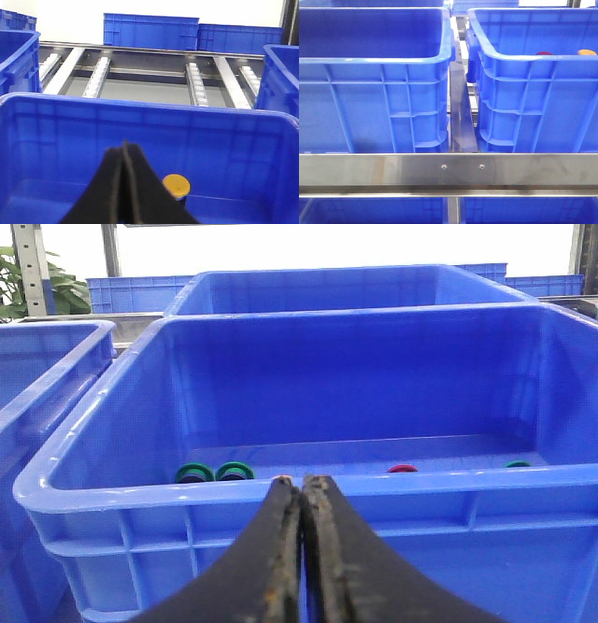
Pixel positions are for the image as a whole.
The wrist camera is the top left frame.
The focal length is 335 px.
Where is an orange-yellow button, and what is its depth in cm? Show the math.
Position in the image: (176, 184)
Edges: (167, 175), (187, 195)
Size in pixels = sqrt((187 - 167)^2 + (195 - 175)^2) = 28 px
Real size: about 3.8 cm
Distance from the camera = focal length * real size / size in pixels = 335 * 3.8 / 28 = 45.5 cm
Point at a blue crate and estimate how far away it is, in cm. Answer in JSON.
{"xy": [71, 121], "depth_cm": 51.5}
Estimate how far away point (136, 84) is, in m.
1.153
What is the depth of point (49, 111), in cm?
51.2
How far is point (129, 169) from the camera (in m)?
0.094
